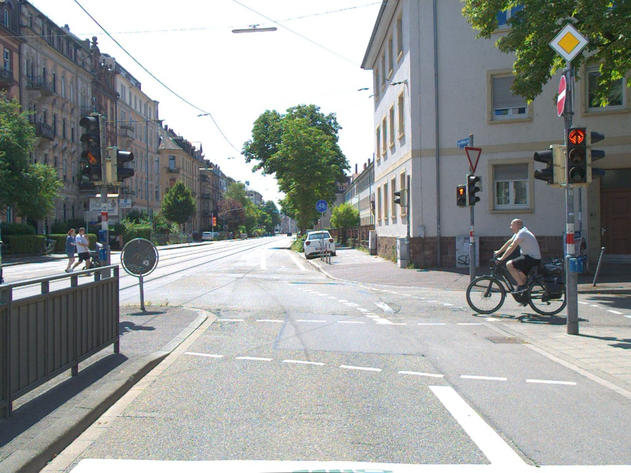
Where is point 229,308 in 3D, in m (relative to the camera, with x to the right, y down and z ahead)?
(-1.67, 1.33, 12.33)

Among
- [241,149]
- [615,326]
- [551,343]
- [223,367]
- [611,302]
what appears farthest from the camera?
[241,149]

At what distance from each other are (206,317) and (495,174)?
14517 mm

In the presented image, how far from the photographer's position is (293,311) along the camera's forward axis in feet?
40.4

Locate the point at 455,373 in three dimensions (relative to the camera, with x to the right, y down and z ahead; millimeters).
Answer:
(1595, 1487, 7291)

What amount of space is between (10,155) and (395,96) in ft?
75.9

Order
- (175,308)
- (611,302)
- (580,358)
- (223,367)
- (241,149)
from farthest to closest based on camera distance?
(241,149), (611,302), (175,308), (580,358), (223,367)

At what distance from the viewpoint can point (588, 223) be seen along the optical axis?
21259 mm

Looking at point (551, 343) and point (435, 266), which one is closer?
point (551, 343)

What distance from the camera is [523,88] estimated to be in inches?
639

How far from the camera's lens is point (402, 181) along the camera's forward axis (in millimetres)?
25982

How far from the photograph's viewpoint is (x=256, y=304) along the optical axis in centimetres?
1326

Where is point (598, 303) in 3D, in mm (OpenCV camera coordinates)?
(5799, 1314, 13149)

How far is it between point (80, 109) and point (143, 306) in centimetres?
5607

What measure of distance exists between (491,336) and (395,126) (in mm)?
18416

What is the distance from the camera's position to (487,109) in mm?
22470

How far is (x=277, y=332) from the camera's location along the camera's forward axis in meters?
9.78

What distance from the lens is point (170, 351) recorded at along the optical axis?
822cm

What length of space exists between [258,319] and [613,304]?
23.7ft

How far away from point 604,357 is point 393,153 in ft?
66.9

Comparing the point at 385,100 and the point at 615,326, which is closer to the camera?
the point at 615,326

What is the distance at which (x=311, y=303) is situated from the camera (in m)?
13.7

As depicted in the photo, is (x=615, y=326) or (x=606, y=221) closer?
(x=615, y=326)
